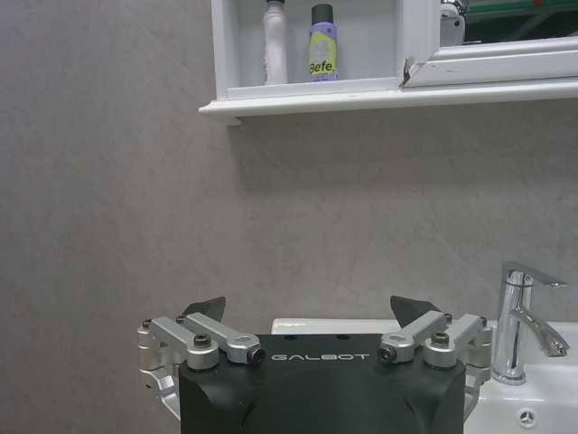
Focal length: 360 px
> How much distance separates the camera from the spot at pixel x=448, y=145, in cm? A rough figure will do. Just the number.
60
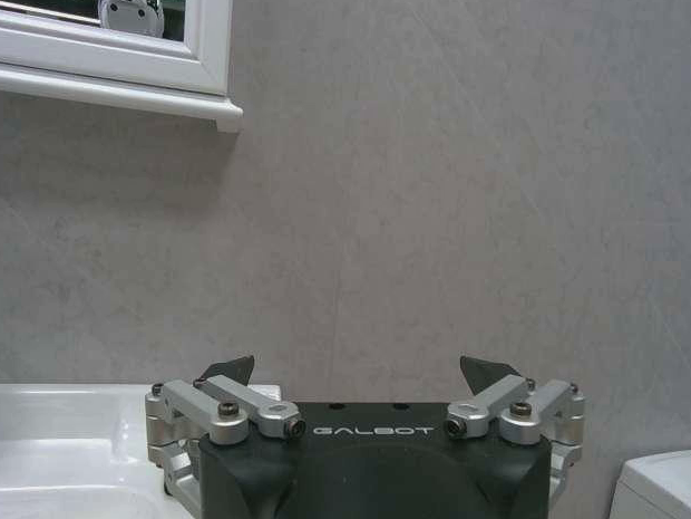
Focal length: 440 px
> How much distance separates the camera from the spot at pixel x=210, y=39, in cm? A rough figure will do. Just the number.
47
